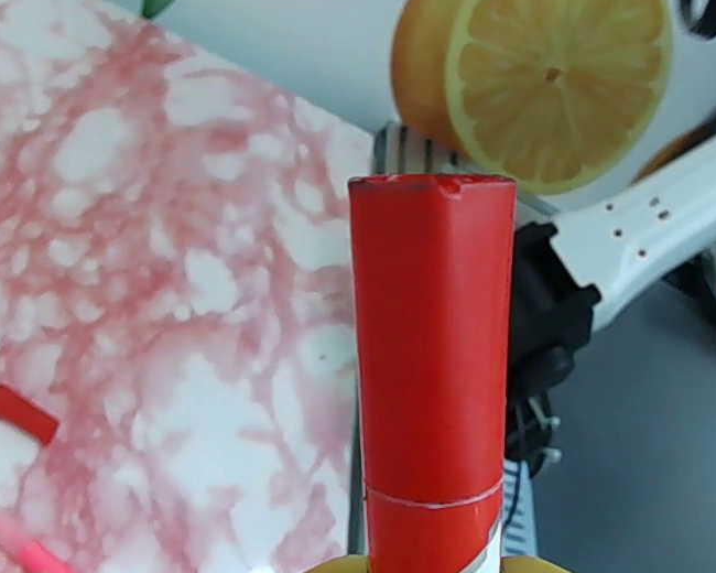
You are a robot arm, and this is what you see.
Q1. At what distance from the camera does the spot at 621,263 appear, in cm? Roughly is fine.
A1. Maybe 40 cm.

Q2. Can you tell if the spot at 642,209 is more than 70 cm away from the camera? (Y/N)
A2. N

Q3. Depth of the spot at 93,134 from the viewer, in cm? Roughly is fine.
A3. Estimated at 50 cm.

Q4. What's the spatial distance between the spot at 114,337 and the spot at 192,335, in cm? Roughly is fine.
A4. roughly 5 cm

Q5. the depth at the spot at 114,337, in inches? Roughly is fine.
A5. I'd estimate 16 in.

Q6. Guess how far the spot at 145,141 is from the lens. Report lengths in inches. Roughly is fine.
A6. Roughly 21 in from the viewpoint.

